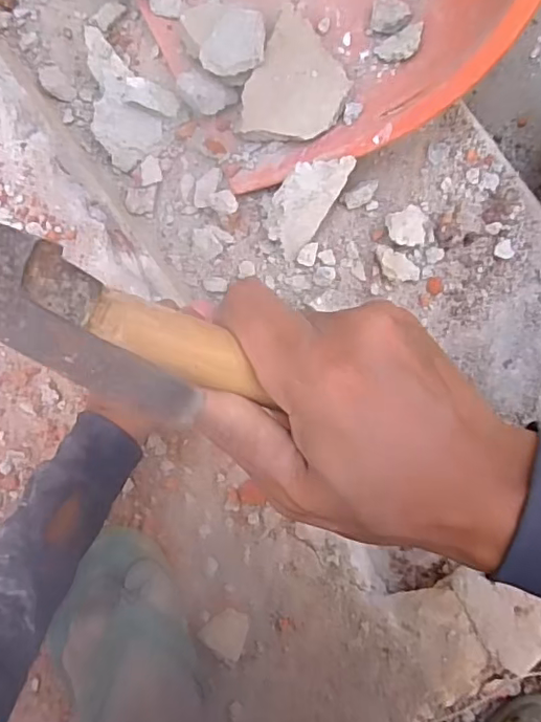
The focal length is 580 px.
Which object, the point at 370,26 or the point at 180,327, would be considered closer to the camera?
the point at 180,327

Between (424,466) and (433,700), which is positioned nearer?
(424,466)

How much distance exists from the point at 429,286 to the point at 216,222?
0.241m

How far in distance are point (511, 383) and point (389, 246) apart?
0.634 feet

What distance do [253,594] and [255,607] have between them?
10 millimetres

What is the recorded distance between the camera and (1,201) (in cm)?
49.9

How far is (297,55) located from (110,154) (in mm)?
227

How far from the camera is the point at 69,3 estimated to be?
65.6 cm

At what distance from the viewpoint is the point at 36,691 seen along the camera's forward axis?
48.9 cm

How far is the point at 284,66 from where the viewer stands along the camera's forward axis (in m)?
0.590

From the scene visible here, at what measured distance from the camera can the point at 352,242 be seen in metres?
0.624

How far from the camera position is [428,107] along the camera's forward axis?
1.746 feet

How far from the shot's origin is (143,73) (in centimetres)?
64.7

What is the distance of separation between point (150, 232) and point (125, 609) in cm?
37.9

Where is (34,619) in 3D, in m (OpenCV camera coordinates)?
(-0.138, 0.150, 0.347)

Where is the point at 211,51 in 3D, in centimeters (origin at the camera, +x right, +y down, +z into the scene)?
(-6.0, -31.9, 58.8)

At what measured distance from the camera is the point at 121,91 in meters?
0.614

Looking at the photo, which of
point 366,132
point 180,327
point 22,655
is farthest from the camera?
point 366,132

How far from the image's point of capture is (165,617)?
452 millimetres

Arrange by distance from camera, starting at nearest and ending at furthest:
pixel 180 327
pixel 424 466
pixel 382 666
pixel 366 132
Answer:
pixel 180 327, pixel 424 466, pixel 382 666, pixel 366 132

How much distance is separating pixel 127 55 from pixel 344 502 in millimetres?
627

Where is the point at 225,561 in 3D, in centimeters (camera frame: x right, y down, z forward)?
(-3.7, 16.3, 48.5)

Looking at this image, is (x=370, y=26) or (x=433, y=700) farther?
(x=370, y=26)
